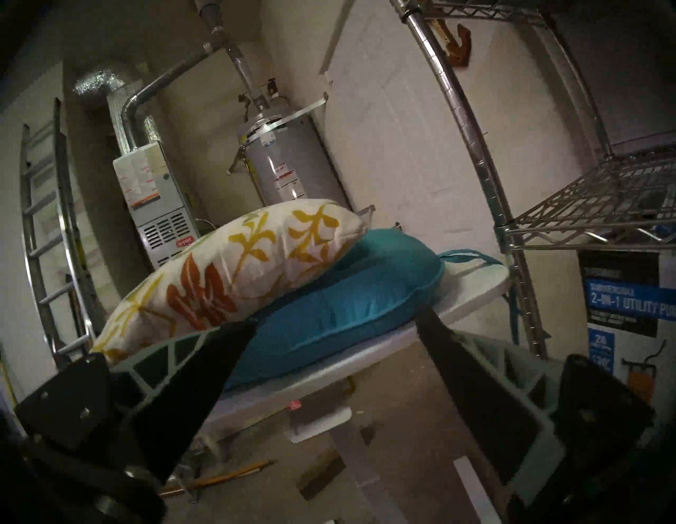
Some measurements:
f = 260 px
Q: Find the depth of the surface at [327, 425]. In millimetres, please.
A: 301 mm.
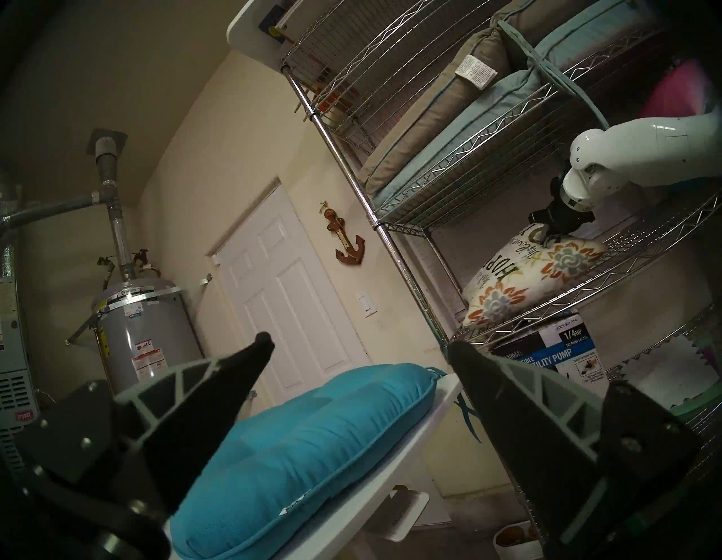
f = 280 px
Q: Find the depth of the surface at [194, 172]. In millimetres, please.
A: 1933 mm.
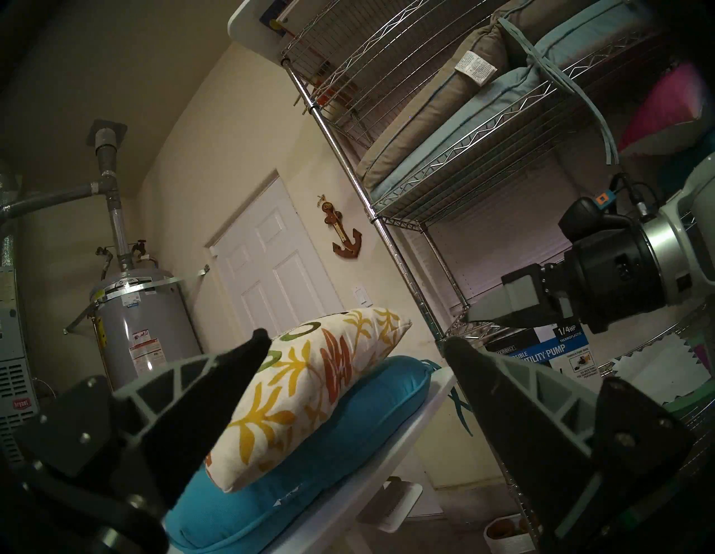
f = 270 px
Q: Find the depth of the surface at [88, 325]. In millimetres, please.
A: 1655 mm.
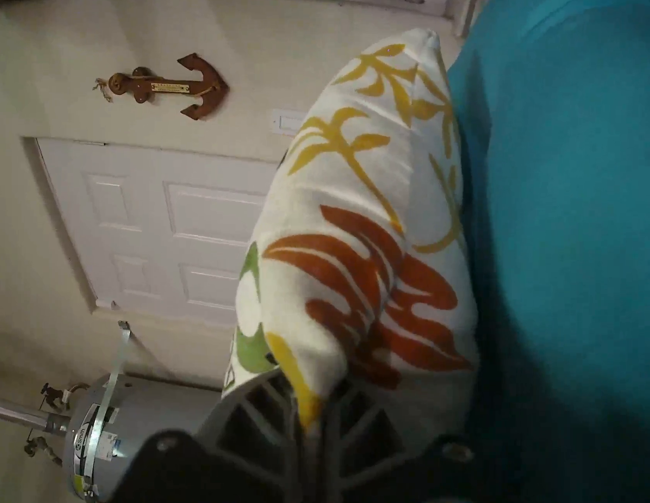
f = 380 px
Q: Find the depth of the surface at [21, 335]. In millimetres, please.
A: 1829 mm.
